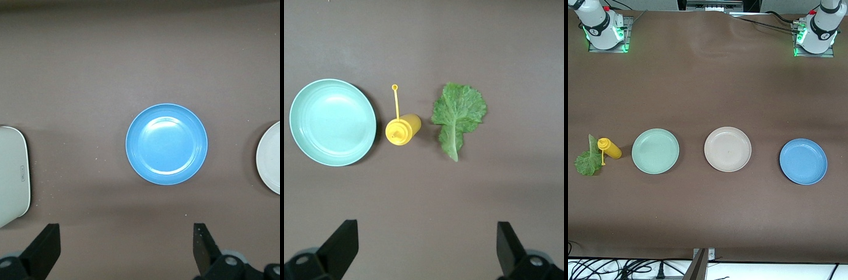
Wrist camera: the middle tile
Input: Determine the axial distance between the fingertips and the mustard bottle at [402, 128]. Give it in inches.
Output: 9.8 inches
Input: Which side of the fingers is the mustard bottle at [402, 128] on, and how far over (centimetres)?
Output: left: 6.0 centimetres
